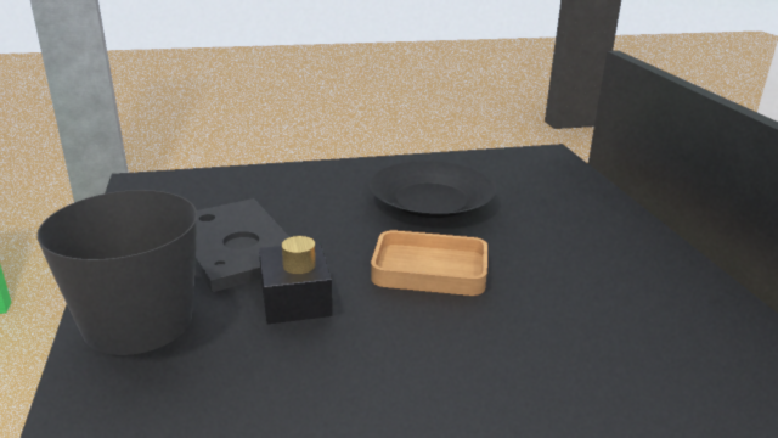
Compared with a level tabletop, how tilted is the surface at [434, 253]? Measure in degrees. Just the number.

2

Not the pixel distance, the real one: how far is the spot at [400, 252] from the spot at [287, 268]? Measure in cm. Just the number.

15.4

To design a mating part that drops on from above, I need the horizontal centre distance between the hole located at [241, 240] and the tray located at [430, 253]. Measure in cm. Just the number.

20.6

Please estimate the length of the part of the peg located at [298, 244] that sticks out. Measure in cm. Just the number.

2.3

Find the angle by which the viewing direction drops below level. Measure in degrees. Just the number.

27

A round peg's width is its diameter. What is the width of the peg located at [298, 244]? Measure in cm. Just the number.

3.0

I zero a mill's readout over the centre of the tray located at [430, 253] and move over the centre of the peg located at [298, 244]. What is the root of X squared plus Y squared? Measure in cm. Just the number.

14.3

